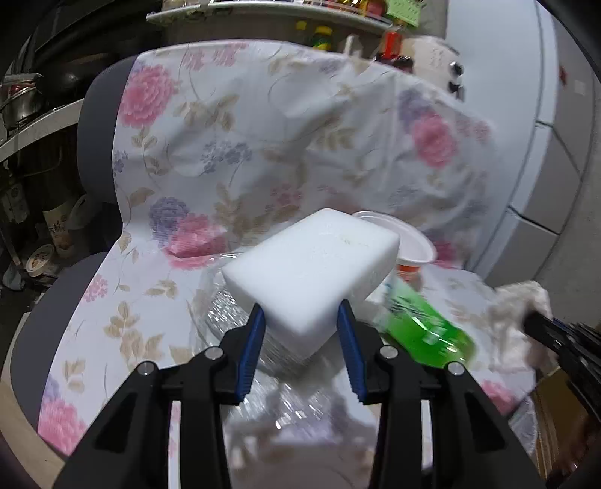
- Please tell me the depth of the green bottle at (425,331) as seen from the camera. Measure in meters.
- 0.211 m
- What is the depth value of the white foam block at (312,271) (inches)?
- 4.8 in
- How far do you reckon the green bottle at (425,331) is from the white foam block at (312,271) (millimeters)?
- 171 mm
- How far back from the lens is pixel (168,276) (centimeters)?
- 30.5 cm
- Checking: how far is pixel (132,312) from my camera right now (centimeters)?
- 23.8 cm
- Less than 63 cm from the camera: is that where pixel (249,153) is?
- Yes
